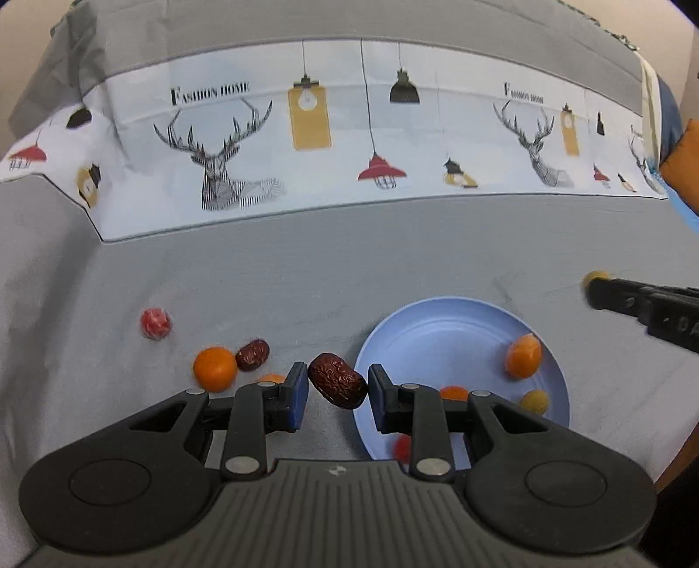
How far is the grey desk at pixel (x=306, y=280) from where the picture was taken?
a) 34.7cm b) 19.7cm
a
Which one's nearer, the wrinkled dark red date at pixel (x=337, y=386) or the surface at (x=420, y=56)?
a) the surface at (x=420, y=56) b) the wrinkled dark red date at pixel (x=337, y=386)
b
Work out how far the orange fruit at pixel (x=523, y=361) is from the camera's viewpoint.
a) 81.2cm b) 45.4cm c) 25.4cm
c
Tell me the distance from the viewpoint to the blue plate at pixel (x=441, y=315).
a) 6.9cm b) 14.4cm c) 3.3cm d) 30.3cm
d
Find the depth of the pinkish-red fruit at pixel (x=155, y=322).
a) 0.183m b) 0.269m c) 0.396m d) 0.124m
b
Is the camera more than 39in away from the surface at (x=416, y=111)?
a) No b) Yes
a
